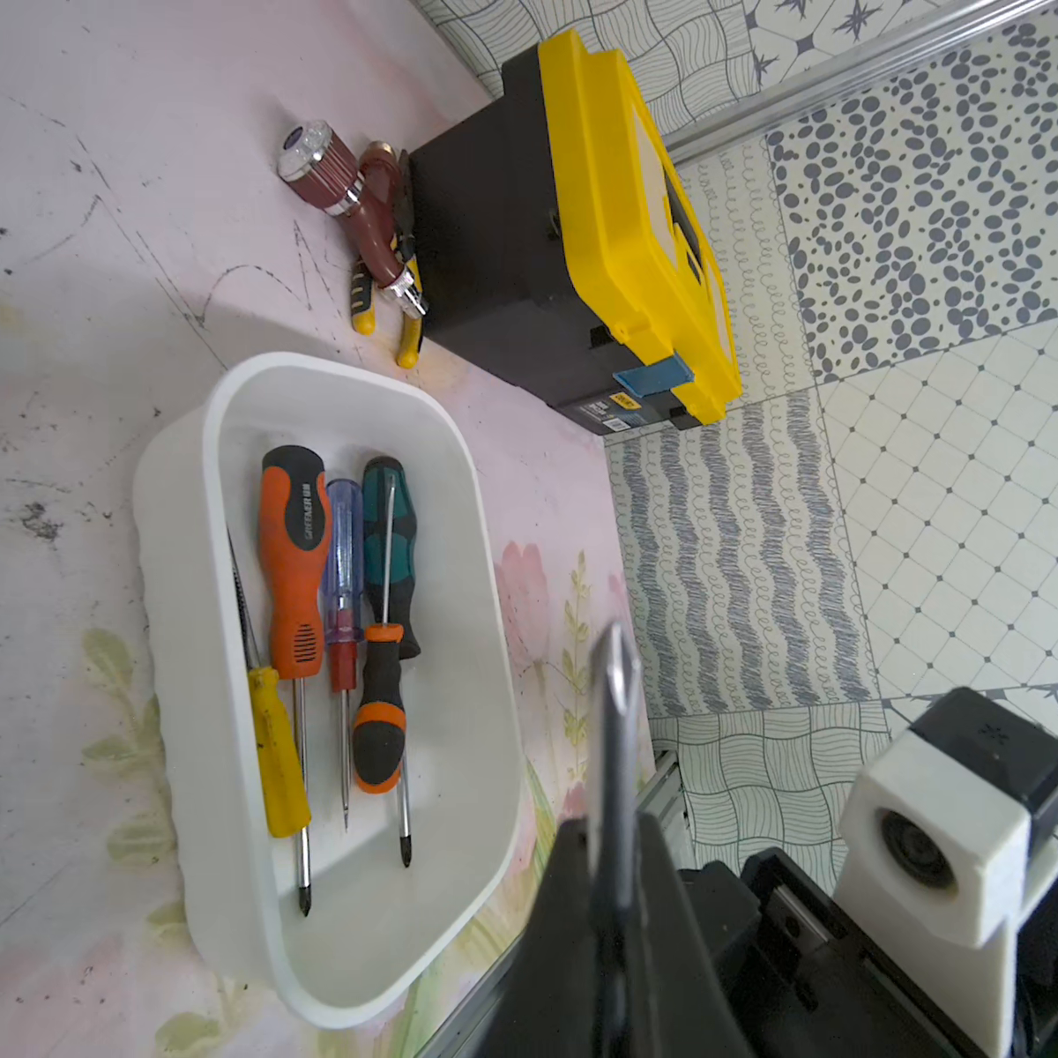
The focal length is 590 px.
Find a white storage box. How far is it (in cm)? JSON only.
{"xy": [348, 957], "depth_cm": 25.1}
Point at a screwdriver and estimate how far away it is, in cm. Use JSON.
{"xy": [290, 497], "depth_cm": 27.4}
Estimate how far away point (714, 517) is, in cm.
78.5
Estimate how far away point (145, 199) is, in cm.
26.8
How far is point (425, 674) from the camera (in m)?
0.36
